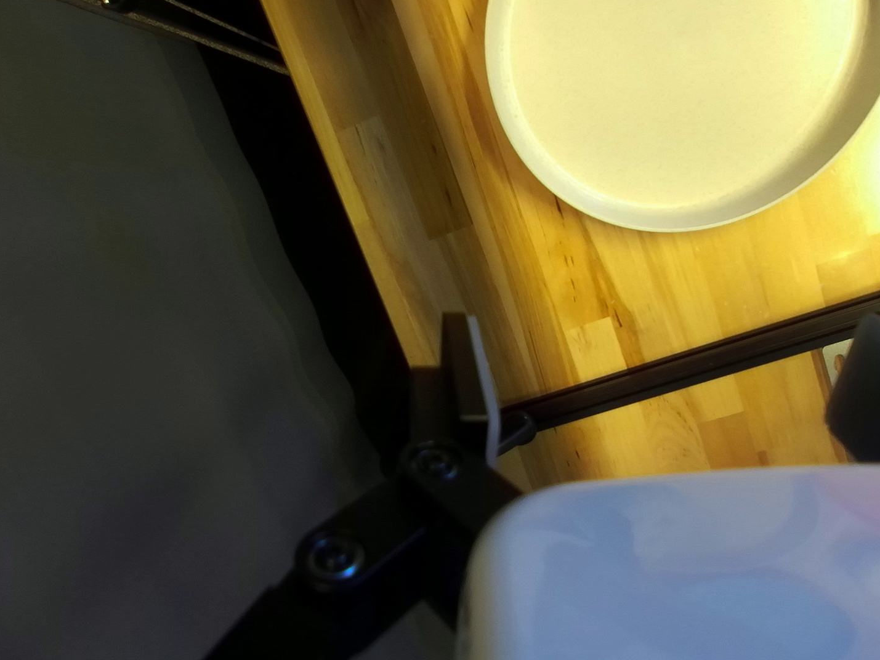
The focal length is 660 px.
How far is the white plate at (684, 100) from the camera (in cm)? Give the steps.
Real span ≈ 22.5 cm
Edge pixels: (497, 113), (867, 113)
Span in the image = 867 - 497 = 370 px
Distance from the camera = focal length × real span / span in the image = 660 × 22.5 / 370 = 40.1 cm
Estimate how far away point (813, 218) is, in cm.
44.5
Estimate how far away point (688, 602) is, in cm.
6.5
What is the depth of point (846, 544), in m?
0.070
